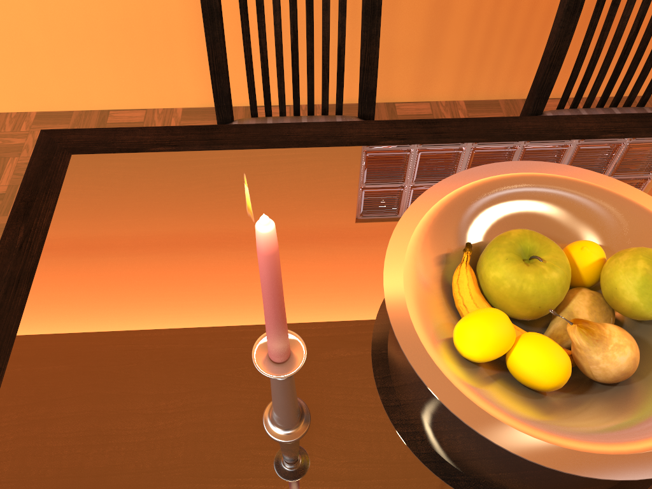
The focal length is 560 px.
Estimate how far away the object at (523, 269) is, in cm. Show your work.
Endpoints: (476, 273), (571, 273)
True size ≈ 9.3 cm
Apparent size = 571 - 476 = 95 px
Distance = focal length * true size / apparent size = 560 * 9.3 / 95 = 54.8 cm
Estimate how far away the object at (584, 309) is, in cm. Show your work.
Endpoints: (600, 293), (562, 347)
True size ≈ 6.4 cm
Apparent size = sqrt((600 - 562)^2 + (347 - 293)^2) = 66 px
Distance = focal length * true size / apparent size = 560 * 6.4 / 66 = 54.3 cm
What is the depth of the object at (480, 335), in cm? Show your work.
Endpoints: (453, 335), (516, 335)
True size ≈ 5.5 cm
Apparent size = 516 - 453 = 63 px
Distance = focal length * true size / apparent size = 560 * 5.5 / 63 = 48.9 cm
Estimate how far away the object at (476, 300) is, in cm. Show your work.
Endpoints: (464, 246), (572, 364)
True size ≈ 15.1 cm
Apparent size = sqrt((572 - 464)^2 + (364 - 246)^2) = 160 px
Distance = focal length * true size / apparent size = 560 * 15.1 / 160 = 52.9 cm
